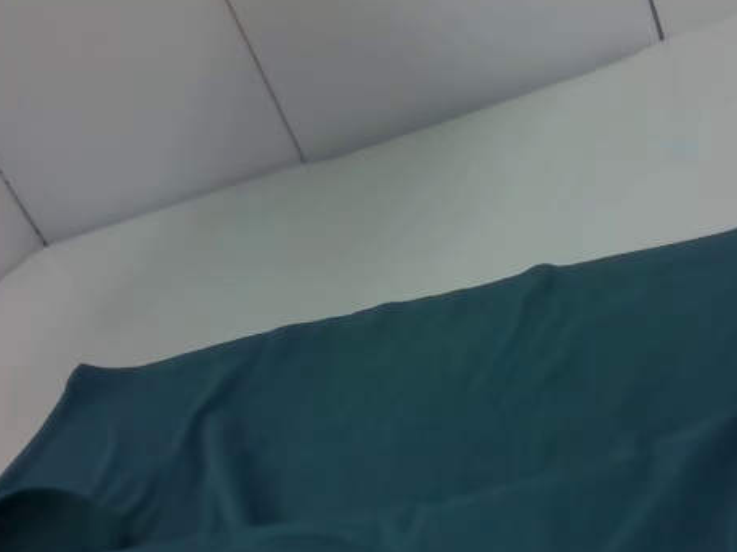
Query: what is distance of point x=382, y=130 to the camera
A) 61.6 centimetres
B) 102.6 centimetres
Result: B)
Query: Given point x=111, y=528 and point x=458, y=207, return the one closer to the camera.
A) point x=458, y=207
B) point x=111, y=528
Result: B)
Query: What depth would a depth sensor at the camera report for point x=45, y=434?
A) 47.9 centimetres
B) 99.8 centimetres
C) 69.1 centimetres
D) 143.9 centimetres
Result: C)
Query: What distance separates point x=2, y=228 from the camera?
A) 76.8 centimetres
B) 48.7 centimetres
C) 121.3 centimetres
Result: C)
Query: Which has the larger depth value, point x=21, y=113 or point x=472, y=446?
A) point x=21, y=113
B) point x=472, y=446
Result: A)
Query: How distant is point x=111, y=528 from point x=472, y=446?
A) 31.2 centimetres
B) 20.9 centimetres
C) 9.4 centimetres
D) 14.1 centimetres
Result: B)
